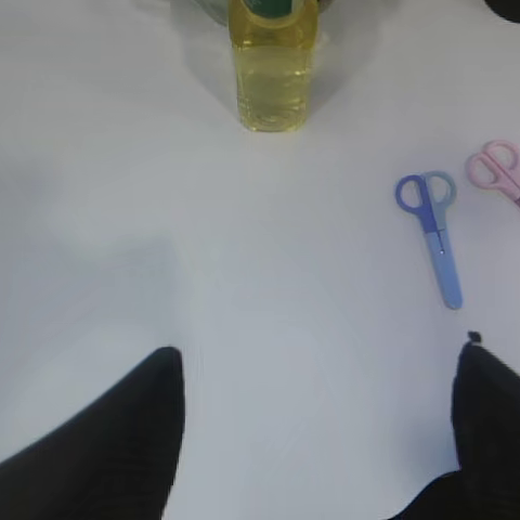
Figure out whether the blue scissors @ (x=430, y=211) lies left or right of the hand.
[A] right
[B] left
A
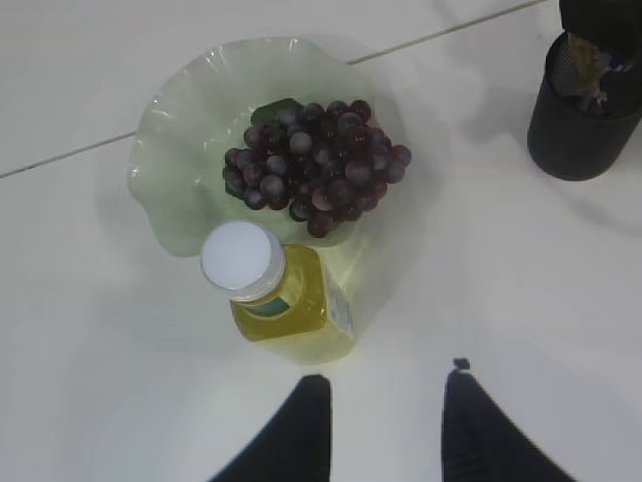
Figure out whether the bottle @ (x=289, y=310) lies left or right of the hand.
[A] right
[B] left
B
